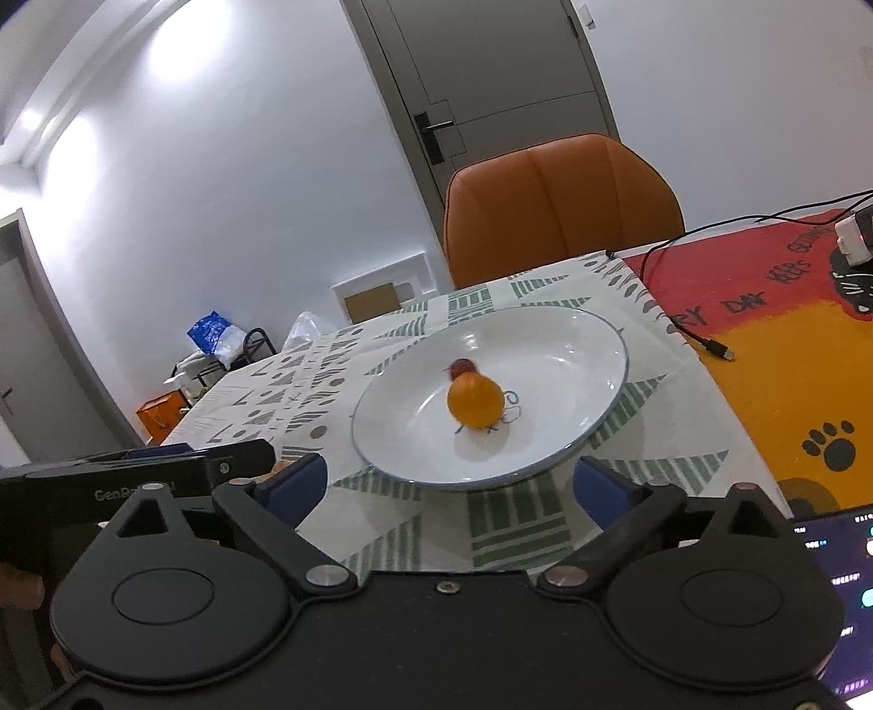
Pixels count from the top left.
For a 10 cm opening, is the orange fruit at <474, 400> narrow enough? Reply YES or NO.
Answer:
YES.
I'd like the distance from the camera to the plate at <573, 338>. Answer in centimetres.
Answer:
32.1
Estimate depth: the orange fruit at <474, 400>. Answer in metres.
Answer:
0.290
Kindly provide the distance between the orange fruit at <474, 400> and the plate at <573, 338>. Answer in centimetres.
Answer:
10.0
